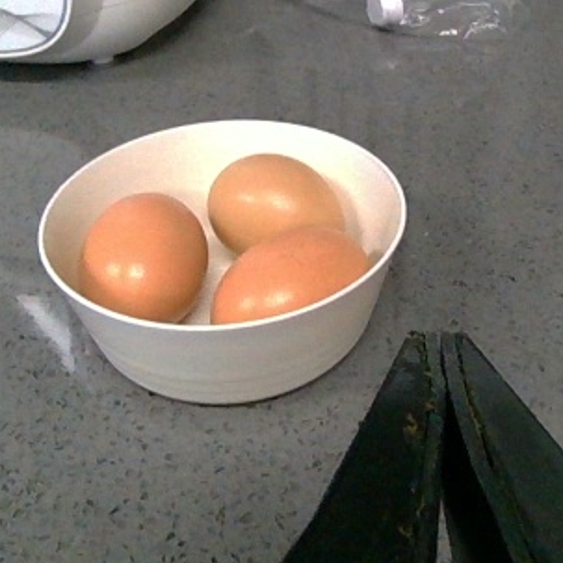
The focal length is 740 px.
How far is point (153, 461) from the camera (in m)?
0.22
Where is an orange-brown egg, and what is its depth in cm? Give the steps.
Pixel: (266, 196)
Endpoints: (208, 212), (329, 185)
Size in pixels = sqrt((329 - 208)**2 + (212 - 185)**2) = 124 px
True size ~ 4.6 cm
Distance = focal length * true size / size in pixels = 740 * 4.6 / 124 = 27.5 cm
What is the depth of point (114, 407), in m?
0.23
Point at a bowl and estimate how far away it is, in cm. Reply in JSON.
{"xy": [203, 363], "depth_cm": 21.1}
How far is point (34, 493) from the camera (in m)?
0.21
